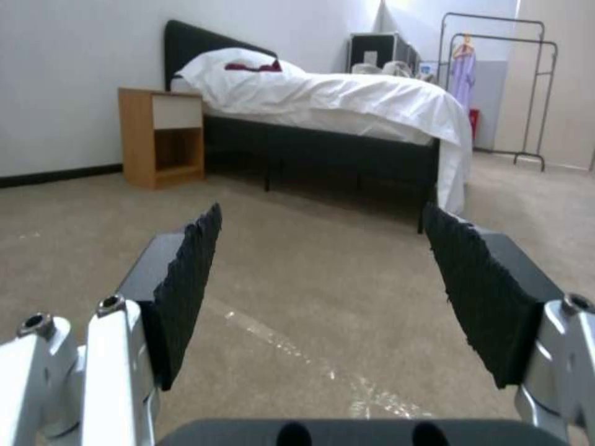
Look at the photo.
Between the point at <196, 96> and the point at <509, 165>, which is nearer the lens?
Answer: point at <196, 96>
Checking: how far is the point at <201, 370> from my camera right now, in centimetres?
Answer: 66
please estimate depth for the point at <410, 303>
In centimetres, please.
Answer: 95
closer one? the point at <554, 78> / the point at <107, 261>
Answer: point at <107, 261>
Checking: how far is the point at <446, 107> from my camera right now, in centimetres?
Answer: 136
